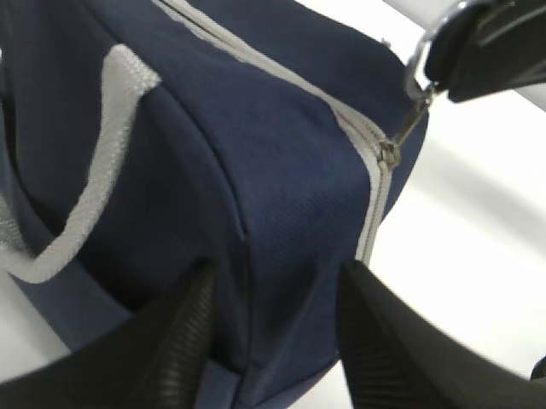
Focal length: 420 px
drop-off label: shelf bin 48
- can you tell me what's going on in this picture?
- a navy blue fabric bag with a light grey strap and a zipper sits on a white surface, with dark gripper fingers in front of the camera.
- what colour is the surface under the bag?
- white
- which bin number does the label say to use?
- the label says to use bin 48.
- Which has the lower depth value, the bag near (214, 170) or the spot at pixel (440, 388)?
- The spot at pixel (440, 388).
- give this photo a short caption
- navy zippered bag beside gripper fingers
